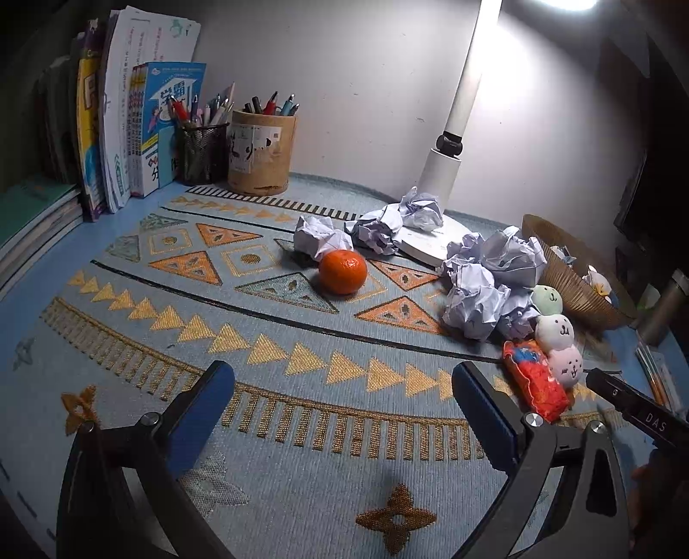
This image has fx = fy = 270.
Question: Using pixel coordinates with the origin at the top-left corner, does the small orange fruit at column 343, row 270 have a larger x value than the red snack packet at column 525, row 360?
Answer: No.

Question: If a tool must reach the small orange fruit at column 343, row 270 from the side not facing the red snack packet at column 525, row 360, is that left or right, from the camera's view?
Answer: Left.

